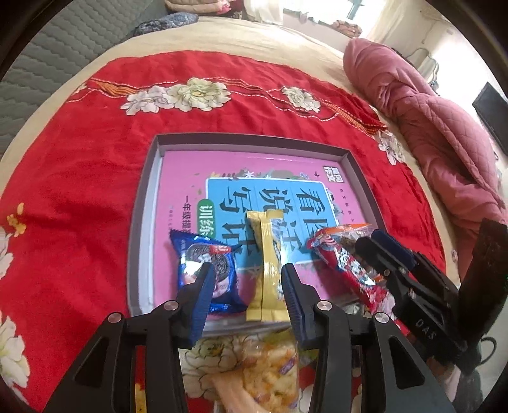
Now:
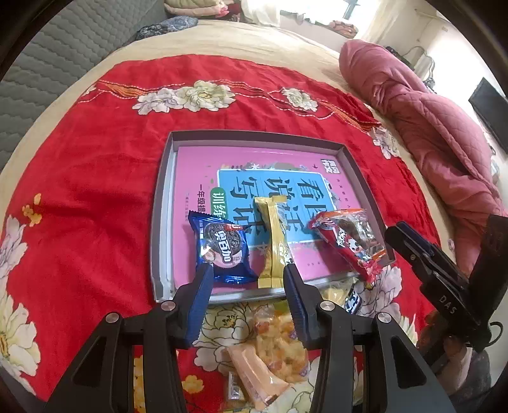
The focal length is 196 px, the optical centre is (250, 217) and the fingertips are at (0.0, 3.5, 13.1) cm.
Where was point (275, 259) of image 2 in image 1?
[267, 286]
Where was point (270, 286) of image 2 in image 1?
[259, 318]
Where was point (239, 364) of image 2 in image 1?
[224, 396]
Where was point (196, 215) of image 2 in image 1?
[178, 235]
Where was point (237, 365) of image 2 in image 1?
[222, 397]
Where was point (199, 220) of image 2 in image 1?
[181, 241]
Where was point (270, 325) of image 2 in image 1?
[258, 360]
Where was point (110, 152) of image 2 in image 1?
[93, 157]
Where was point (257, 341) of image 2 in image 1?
[245, 374]
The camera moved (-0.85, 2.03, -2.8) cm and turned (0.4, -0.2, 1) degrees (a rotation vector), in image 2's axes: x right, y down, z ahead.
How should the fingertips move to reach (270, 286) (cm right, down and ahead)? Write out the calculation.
Match in image 1: (259, 318)
Lens distortion: too large to triangulate
Depth ≈ 17.4 cm
Right of the camera ≈ 1.9 cm
Down from the camera ≈ 6.4 cm
From the fingertips = (right, down, depth) − fingertips = (1.9, 6.4, 17.4) − (0.0, 3.5, 13.1) = (1.9, 2.9, 4.3) cm
Would closing now pinch that exact spot? no
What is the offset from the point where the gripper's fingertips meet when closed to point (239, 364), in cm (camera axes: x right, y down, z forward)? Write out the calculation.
Match in image 1: (224, 396)
Lens distortion: too large to triangulate
Depth ≈ 13.8 cm
Right of the camera ≈ -0.9 cm
Down from the camera ≈ 13.1 cm
From the fingertips = (right, down, depth) − fingertips = (-0.9, 13.1, 13.8) − (0.0, 3.5, 13.1) = (-0.9, 9.6, 0.7) cm
Would closing now pinch that exact spot? no
